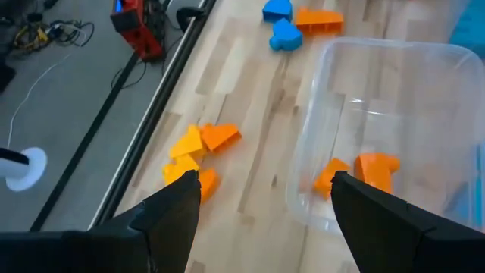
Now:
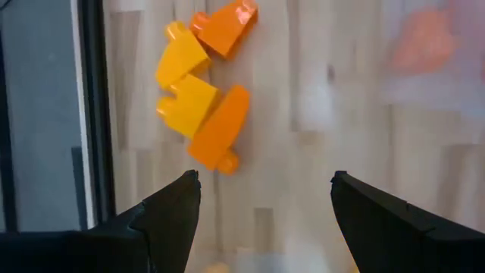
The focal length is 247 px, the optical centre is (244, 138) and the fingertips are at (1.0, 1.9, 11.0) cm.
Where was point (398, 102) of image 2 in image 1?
[311, 226]
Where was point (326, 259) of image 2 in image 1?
out of view
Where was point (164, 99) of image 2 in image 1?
[169, 164]
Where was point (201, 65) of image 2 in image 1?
[197, 152]
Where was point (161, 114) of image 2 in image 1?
[164, 171]
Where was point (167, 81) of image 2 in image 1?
[175, 154]
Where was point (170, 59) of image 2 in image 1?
[181, 143]
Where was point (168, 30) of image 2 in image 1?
[189, 128]
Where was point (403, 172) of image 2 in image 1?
out of view
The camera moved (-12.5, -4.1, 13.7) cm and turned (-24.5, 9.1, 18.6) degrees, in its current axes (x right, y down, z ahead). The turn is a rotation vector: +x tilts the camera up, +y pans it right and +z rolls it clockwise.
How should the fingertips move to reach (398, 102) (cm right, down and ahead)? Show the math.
In image 1: (311, 226)
Lens distortion: small
Corrected for the turn = (311, 226) rotated by (24.5, -9.1, -18.6) degrees = (275, 100)
Parallax in x = 275 - 398 = -123 px
Pixels from centre = 275 - 244 = 31 px
Depth = (focal length · move right - pixels from centre · move ahead) / parallax = (247 · (-12.5) - 31 · 13.7) / (-123) = (-3087.5 - 424.7) / (-123) = -3512.2 / (-123) = 28.6 cm
Right of the camera ≈ 18.1 cm
Down from the camera ≈ -4.2 cm
From the fingertips = (right, down, depth) - fingertips = (18.1, -4.2, 28.6) - (1.0, 1.9, 11.0) = (17.1, -6.1, 17.6) cm
Between the fingers? no
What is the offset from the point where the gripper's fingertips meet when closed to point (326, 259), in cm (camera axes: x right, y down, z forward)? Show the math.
In image 1: out of view, so can't triangulate
Estimated depth ≈ 30.8 cm
Right of the camera ≈ 10.4 cm
Down from the camera ≈ 15.3 cm
From the fingertips = (right, down, depth) - fingertips = (10.4, 15.3, 30.8) - (1.0, 1.9, 11.0) = (9.4, 13.4, 19.8) cm
Between the fingers? no
